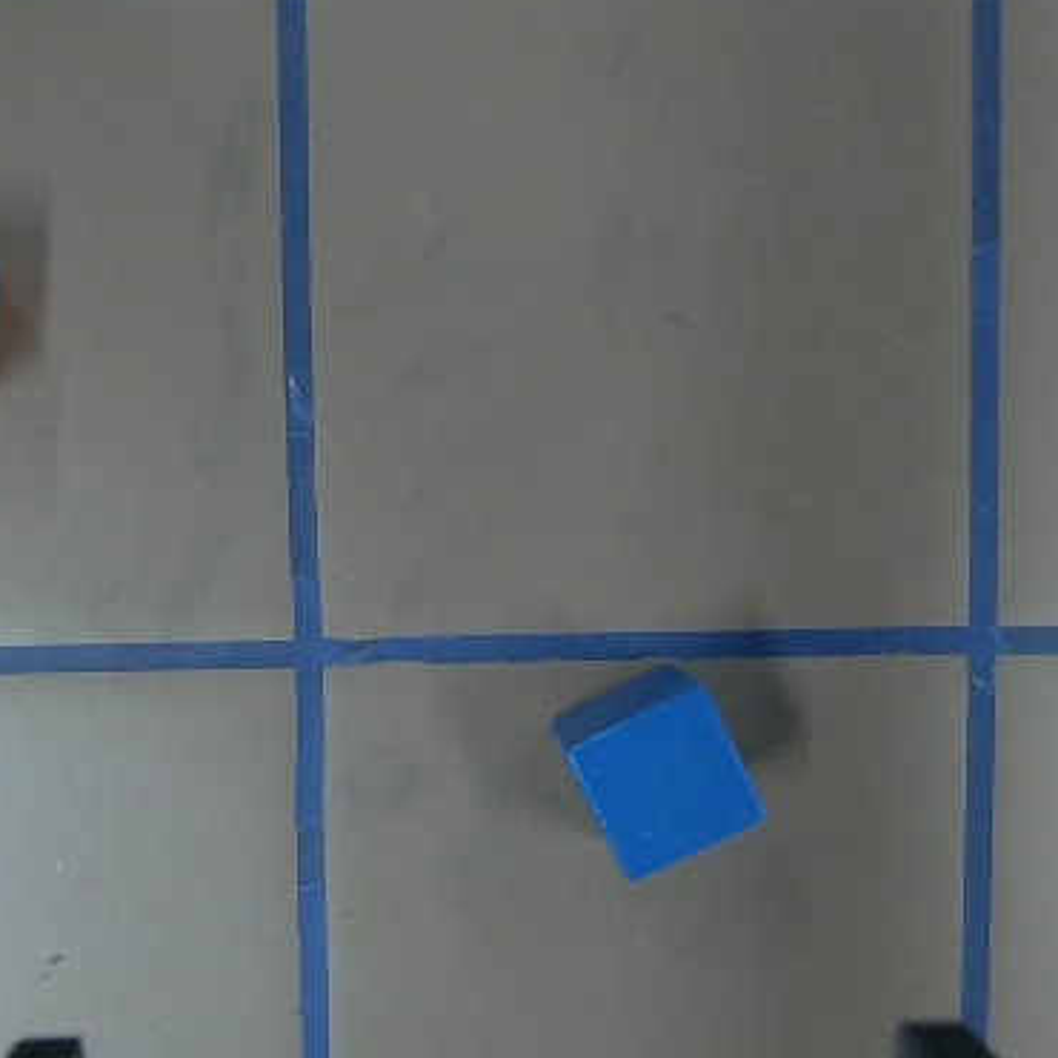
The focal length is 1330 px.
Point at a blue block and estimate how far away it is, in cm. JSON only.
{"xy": [653, 753], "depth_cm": 42.3}
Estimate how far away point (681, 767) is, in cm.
42.4
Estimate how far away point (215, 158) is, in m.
0.46
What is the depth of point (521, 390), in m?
0.46
